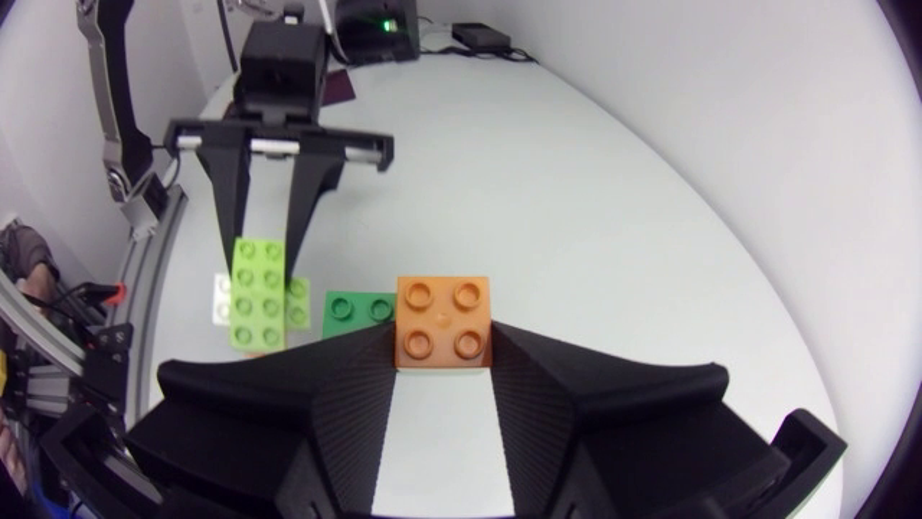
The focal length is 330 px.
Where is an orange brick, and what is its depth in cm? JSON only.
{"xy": [442, 320], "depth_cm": 10.9}
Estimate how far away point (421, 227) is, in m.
0.397
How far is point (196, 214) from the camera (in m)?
0.417
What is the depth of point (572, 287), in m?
0.340
